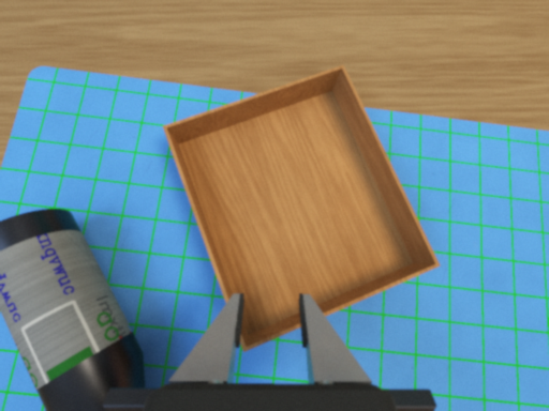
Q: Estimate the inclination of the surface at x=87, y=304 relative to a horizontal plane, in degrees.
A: 54
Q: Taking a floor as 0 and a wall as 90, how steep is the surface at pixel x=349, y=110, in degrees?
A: 89
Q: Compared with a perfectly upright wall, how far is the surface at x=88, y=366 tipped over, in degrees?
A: 62
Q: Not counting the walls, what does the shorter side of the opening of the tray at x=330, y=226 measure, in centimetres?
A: 12.3
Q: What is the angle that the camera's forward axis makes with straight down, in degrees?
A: 11
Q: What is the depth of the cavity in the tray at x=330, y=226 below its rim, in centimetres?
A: 2.7
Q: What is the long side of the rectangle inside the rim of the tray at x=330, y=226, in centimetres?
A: 14.1
